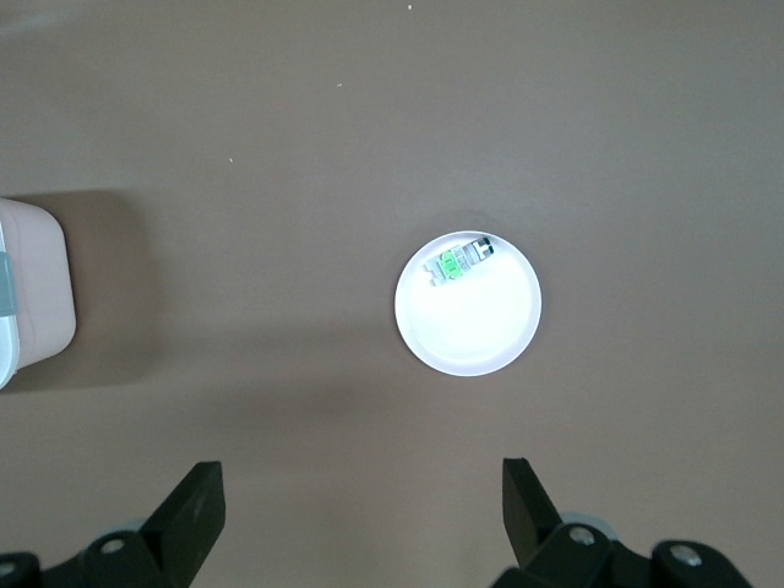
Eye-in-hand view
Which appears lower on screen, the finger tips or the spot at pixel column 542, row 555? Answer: the spot at pixel column 542, row 555
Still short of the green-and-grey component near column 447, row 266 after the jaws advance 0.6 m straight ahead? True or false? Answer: false
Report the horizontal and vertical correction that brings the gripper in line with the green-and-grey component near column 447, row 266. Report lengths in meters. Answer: right: 0.079 m / up: 0.047 m
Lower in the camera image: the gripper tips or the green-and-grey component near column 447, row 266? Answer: the gripper tips
